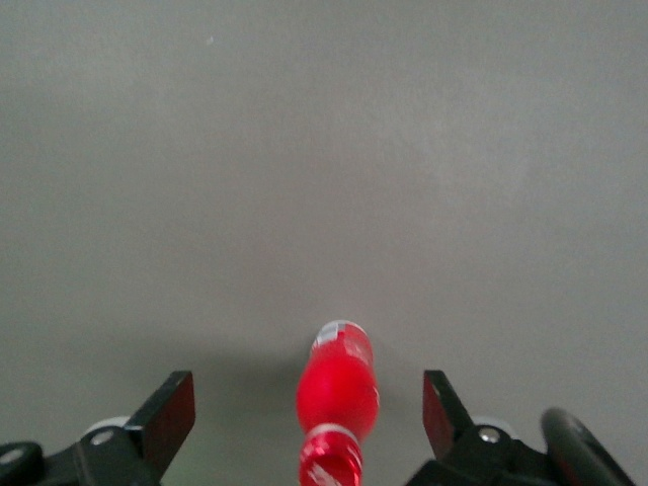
Input: At what distance from the camera does point (x=333, y=315) appear?
Output: Around 35.0 centimeters.
Input: How much is the distance from point (x=599, y=261) to point (x=100, y=290)?
Output: Around 44.9 centimeters.
Input: What's the distance from my viewpoint to point (x=320, y=178)?
Output: Around 34.7 centimeters.
Input: Quick one: depth of point (x=260, y=344)?
Output: Around 35.2 centimeters.
